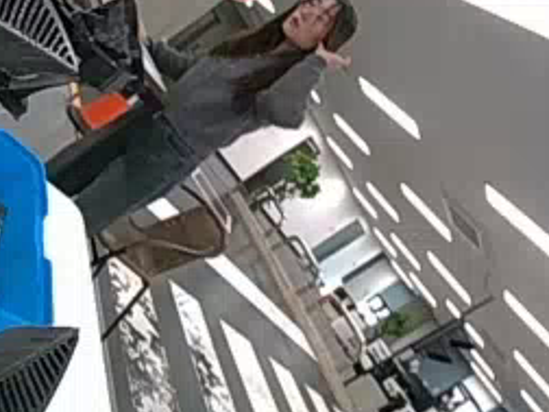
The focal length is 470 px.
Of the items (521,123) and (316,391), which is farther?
(316,391)

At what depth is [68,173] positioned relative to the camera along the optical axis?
4.644 feet

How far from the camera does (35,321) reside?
476 mm

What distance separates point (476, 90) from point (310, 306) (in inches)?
162.24

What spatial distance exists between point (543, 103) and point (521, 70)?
0.246m

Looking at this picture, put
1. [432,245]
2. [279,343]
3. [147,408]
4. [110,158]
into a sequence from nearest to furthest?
[110,158]
[147,408]
[279,343]
[432,245]

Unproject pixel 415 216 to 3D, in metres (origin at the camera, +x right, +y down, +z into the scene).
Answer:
(1.988, 0.152, 6.883)

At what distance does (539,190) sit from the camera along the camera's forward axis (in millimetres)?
3697

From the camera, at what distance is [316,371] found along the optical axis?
19.499 ft

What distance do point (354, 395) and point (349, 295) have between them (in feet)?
4.429

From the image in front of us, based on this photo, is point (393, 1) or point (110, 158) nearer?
point (110, 158)

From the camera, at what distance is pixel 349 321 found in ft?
22.617

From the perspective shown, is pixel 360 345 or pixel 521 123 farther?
pixel 360 345

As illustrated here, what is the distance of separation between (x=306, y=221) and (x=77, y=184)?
18.868 ft

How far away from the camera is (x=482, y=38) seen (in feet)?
10.543

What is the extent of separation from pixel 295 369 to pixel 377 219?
284.2 centimetres

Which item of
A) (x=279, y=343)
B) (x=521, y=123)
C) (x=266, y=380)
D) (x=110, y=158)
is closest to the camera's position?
(x=110, y=158)

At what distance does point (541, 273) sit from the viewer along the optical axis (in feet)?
14.594

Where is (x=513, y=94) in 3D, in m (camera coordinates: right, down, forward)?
(1.604, -0.753, 3.266)

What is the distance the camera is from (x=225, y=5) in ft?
20.289

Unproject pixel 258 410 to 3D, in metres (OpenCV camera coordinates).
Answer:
(-0.119, 1.407, 3.265)

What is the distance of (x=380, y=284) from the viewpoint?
22.843 ft

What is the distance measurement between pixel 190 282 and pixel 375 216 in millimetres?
3968
